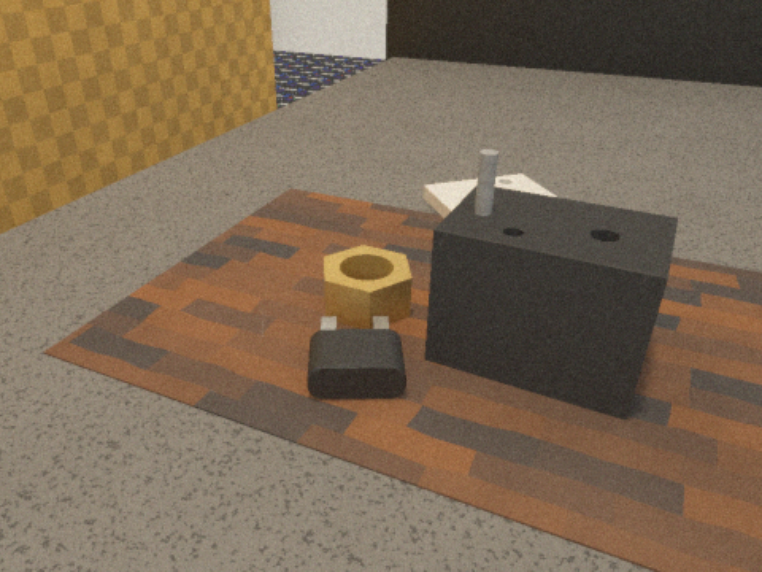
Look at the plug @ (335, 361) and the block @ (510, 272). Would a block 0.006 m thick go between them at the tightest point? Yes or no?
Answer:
yes
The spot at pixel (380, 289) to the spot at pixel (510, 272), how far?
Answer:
0.064 m
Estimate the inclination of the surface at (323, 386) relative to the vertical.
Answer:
0°
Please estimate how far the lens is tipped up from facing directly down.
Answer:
60°
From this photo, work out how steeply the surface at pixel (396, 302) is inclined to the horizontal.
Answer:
90°
